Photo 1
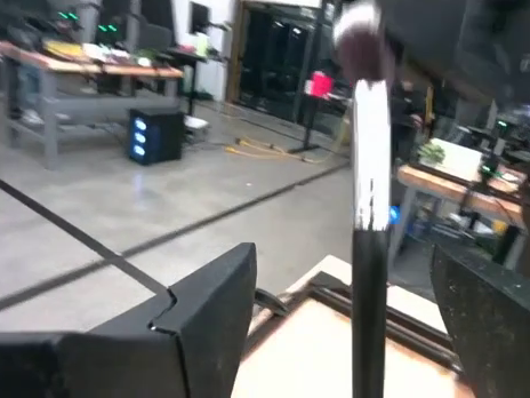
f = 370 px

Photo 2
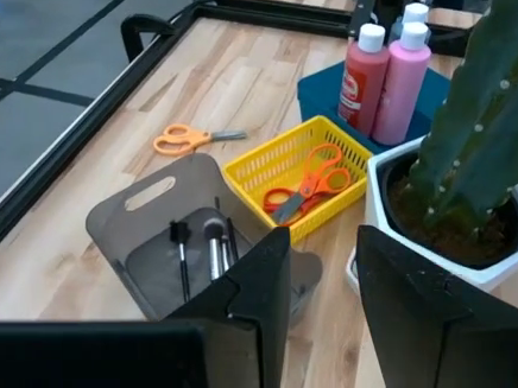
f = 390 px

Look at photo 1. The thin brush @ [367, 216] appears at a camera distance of 0.119m.
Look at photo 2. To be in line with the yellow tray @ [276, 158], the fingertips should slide 0.033m left.
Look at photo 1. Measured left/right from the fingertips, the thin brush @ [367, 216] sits 0.006m right.
